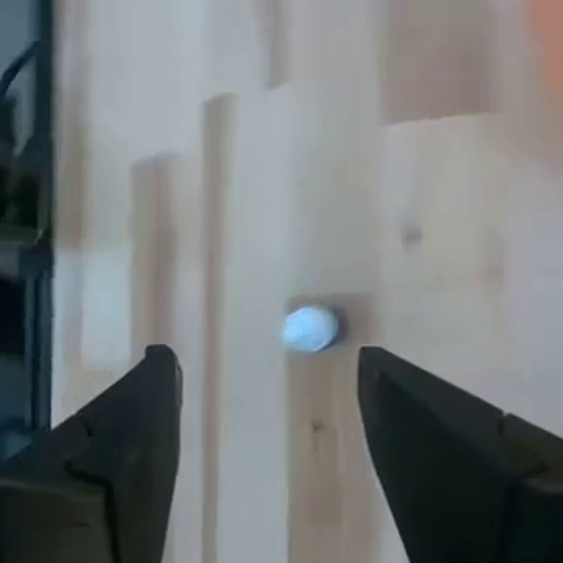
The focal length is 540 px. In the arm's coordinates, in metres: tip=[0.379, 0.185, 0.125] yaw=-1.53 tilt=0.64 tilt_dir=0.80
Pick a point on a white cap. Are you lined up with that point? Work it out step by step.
White cap: pixel (310, 326)
Going straight down, the gripper lands at: (385, 343)
Error right in the image ≈ -0.021 m
Error up in the image ≈ 0.008 m
Image right, in the arm's axes = (cos(yaw), sin(yaw)) = (cos(-1.53), sin(-1.53)) = (0.041, -0.999)
Image up, in the arm's axes = (-sin(yaw), cos(yaw)) = (0.999, 0.041)
Move = error right · image right + error up · image up = -0.021 · (0.041, -0.999) + 0.008 · (0.999, 0.041) = (0.007, 0.021) m
Goal = tip + move = (0.379, 0.185) + (0.007, 0.021) = (0.386, 0.206) m
Distance to move = √(0.007² + 0.021²) = 0.022 m
Lined up (within 0.02 m)? 0.022 ≥ 0.02, so no
